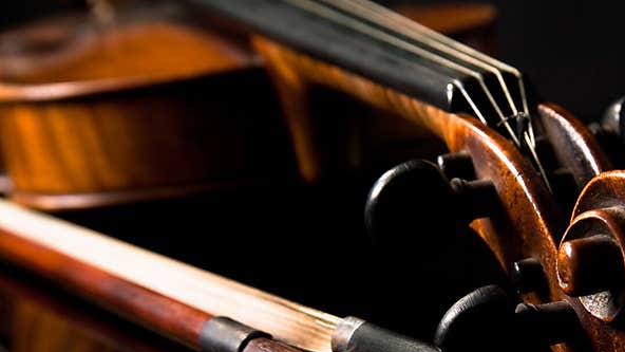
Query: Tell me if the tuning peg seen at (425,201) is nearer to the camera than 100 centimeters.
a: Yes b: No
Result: a: Yes
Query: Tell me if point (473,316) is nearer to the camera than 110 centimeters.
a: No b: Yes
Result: b: Yes
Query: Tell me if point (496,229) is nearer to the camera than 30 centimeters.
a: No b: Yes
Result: a: No
